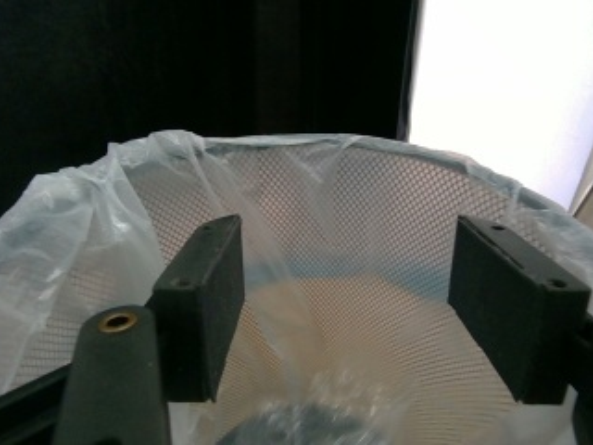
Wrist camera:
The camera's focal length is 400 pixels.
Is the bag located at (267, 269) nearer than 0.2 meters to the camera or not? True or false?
false

